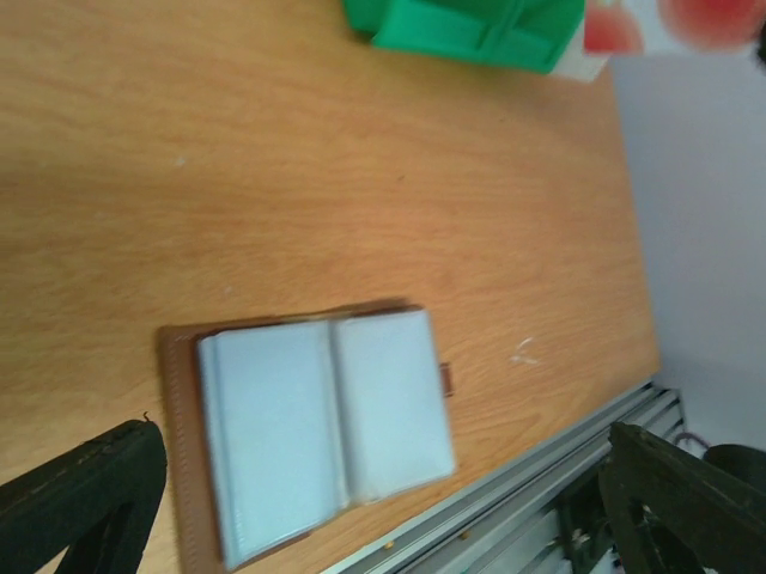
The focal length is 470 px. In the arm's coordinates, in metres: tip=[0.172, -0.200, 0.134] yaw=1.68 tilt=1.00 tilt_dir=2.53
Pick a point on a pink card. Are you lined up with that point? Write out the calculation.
Pink card: pixel (620, 26)
Going straight down, the gripper lands at: (149, 419)
Offset right in the picture: about 0.133 m
Offset up in the picture: about 0.176 m
Picture right, in the arm's axes = (cos(yaw), sin(yaw)) = (cos(1.68), sin(1.68)) = (-0.109, 0.994)
Picture up, in the arm's axes = (-sin(yaw), cos(yaw)) = (-0.994, -0.109)
Move = offset right * picture right + offset up * picture up = 0.133 * (-0.109, 0.994) + 0.176 * (-0.994, -0.109) = (-0.189, 0.113) m
New position = tip + move = (0.172, -0.200) + (-0.189, 0.113) = (-0.017, -0.087) m
Length of the move = sqrt((-0.189)^2 + 0.113^2) = 0.220 m
Lined up (within 0.02 m)? 0.220 >= 0.02, so no
